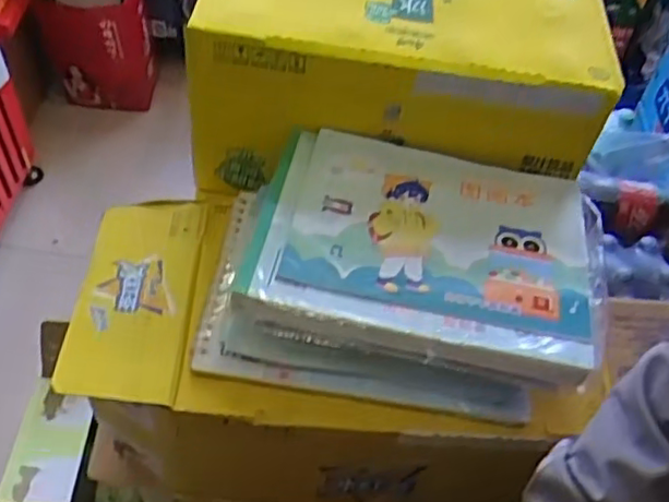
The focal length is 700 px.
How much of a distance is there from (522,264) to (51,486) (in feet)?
2.175

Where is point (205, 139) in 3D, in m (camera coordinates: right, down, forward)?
(-0.132, -0.114, 0.716)

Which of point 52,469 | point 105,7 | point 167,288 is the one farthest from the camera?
point 105,7

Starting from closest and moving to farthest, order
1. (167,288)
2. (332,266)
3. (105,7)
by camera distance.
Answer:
(332,266) → (167,288) → (105,7)

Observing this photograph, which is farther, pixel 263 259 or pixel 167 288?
pixel 167 288

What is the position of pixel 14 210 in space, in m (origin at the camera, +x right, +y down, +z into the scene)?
(-0.741, -0.095, 1.624)

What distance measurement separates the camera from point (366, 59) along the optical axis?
62.7 cm

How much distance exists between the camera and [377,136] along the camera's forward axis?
2.258 feet

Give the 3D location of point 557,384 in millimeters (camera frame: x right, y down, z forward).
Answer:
(181, 109, 570)

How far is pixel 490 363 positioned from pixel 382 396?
0.098 meters

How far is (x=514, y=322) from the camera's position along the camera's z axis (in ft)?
1.847

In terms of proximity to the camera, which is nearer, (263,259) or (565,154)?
(263,259)

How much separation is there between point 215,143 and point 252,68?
0.106 metres

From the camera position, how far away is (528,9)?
2.296 feet

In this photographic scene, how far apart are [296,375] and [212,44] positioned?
303 millimetres

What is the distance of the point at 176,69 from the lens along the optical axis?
1.930 m

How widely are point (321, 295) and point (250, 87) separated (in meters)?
0.224

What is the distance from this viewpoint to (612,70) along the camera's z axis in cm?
63.9

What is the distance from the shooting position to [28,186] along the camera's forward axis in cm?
167.5

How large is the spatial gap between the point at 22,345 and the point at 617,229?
1.293m

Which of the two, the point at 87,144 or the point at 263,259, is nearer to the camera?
the point at 263,259

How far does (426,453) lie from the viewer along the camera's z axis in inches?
24.84

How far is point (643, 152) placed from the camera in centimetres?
109.5
